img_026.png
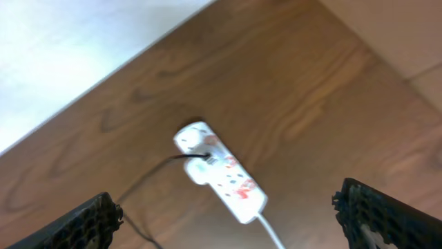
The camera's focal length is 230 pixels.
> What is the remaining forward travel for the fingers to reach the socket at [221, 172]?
About 0.271 meters, forward only.
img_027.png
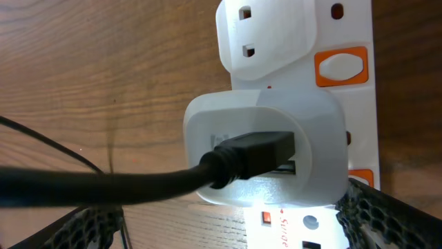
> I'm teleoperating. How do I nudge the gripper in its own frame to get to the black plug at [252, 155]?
Shift 0.008 meters right, 0.042 meters up and 0.027 meters back.
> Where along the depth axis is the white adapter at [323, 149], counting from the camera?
Estimated at 0.074 meters.
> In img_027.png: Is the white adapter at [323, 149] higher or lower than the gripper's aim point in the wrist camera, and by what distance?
Looks like 0.033 meters up.
